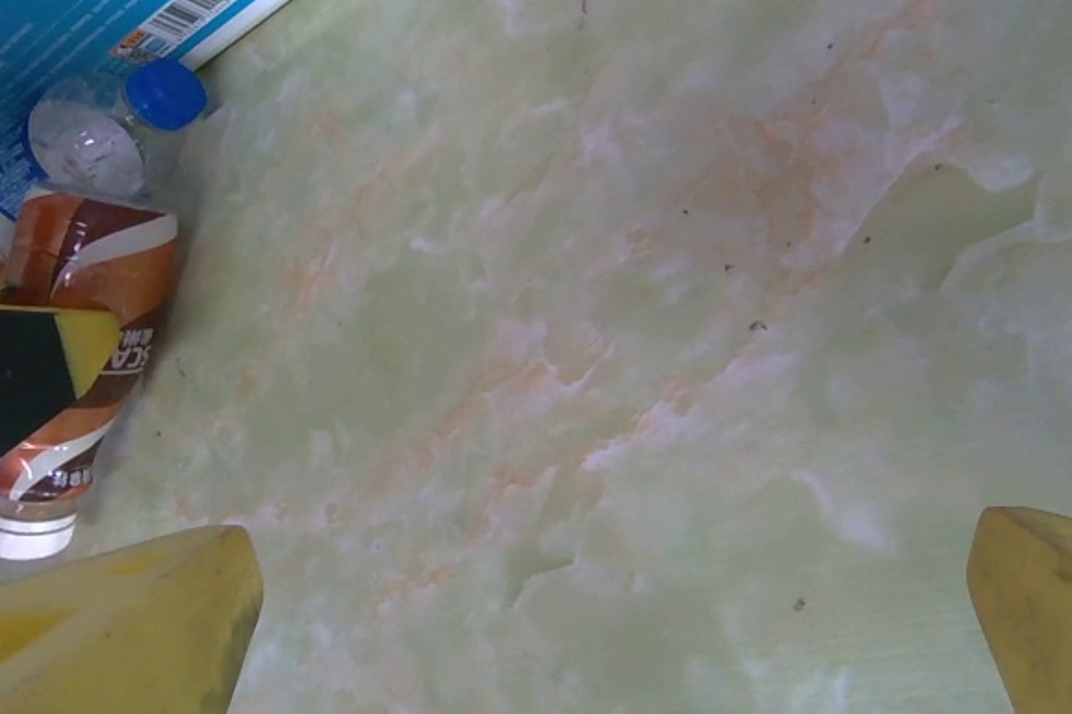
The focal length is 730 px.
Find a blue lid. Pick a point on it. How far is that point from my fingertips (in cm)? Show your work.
Where the fingertips would meet: pixel (612, 553), depth: about 9.3 cm
Blue lid: pixel (167, 93), depth: about 33.3 cm
Ahead = object depth - fingertip depth = 33.3 - 9.3 = 24.0 cm
Right of the fingertips: about -20.2 cm
Down from the fingertips: about -11.9 cm
Straight-line distance = sqrt(ahead^2 + right^2 + down^2) = sqrt(24.0^2 + (-20.2)^2 + (-11.9)^2) = 33.6 cm
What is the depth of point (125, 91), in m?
0.330
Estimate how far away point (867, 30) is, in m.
0.202
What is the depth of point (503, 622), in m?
0.223
